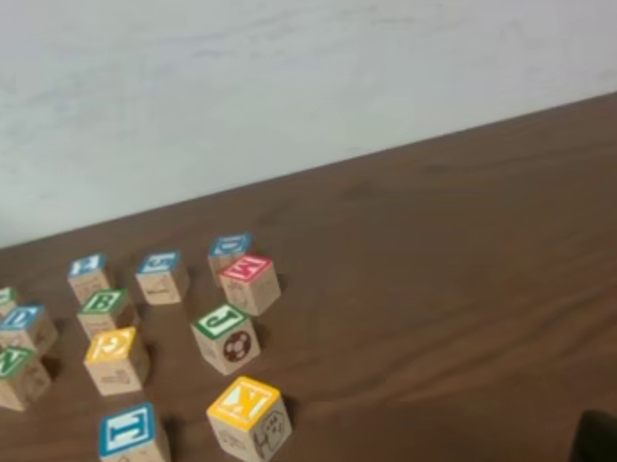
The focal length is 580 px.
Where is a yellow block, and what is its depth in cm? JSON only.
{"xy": [246, 400], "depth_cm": 30.1}
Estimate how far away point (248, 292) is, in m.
0.407
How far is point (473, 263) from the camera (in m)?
0.410
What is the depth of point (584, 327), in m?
0.330
